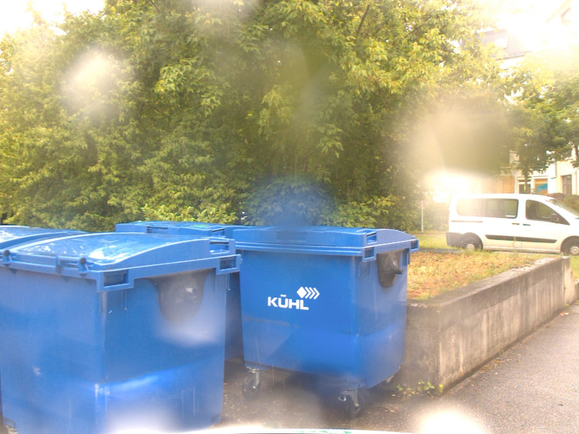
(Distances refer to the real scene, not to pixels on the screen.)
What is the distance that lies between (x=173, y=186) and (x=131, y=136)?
0.94 meters

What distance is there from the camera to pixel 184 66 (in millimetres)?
7494

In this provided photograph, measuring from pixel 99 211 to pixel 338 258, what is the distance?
22.6 ft

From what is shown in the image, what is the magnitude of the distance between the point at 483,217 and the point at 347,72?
12.2m

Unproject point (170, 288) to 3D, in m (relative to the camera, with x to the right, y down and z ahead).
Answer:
(-0.61, 0.35, 2.99)

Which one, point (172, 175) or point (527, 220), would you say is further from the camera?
point (527, 220)

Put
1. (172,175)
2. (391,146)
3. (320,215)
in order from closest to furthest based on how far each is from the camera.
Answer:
(172,175) < (320,215) < (391,146)

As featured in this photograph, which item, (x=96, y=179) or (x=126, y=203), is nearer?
(x=126, y=203)

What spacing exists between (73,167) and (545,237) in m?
13.7

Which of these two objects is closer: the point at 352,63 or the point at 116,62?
the point at 352,63

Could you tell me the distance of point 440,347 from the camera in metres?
4.69

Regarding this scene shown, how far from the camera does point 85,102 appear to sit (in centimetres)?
829

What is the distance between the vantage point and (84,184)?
8790mm

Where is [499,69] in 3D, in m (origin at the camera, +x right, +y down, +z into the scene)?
(4.32, -2.89, 12.12)

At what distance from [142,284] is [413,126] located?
7.49 m

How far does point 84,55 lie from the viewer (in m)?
8.20

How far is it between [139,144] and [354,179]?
13.2 feet

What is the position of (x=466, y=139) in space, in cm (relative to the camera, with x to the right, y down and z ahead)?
(319, -133, 1060)

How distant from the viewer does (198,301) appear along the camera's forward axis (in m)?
3.13

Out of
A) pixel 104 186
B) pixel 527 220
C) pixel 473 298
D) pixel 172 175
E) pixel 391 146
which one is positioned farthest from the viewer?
pixel 527 220

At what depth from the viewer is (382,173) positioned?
1032 centimetres

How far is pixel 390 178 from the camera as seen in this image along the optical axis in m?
10.2

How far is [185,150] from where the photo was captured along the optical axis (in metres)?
8.42
